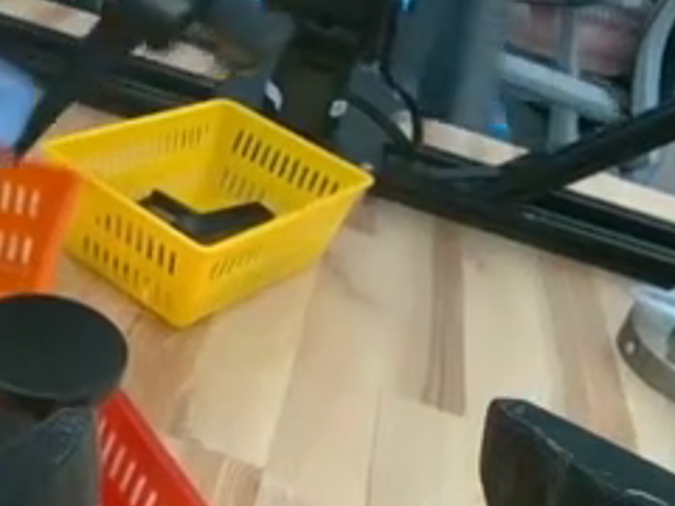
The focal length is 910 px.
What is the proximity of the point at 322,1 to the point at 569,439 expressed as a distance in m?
0.502

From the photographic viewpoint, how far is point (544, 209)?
654 millimetres

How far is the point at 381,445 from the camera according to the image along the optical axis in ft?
1.345

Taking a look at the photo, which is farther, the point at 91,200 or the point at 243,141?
the point at 243,141

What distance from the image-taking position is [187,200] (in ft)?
1.808

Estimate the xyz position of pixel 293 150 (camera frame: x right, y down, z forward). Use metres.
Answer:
(-0.027, -0.060, 0.538)

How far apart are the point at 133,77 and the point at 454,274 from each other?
0.927ft

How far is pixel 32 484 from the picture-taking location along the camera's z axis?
7.8 cm

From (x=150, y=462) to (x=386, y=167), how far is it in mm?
378

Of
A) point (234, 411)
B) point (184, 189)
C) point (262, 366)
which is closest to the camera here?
point (234, 411)

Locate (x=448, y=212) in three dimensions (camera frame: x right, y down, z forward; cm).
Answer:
(7.3, -2.7, 63.6)

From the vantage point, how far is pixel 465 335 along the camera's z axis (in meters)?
0.514

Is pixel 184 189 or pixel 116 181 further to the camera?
pixel 184 189

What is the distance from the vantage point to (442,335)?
50.7 cm

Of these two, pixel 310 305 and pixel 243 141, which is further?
pixel 243 141

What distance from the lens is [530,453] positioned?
96 millimetres

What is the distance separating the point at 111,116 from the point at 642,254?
14.64 inches

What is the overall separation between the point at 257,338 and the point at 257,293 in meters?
0.041

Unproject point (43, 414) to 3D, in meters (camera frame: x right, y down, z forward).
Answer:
(-0.075, 0.041, 0.225)

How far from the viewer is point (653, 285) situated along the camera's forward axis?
2.094 ft

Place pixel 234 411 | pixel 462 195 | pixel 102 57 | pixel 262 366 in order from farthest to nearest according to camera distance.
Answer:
pixel 462 195, pixel 262 366, pixel 234 411, pixel 102 57

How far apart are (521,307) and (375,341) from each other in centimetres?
12.2

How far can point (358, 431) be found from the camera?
16.33 inches
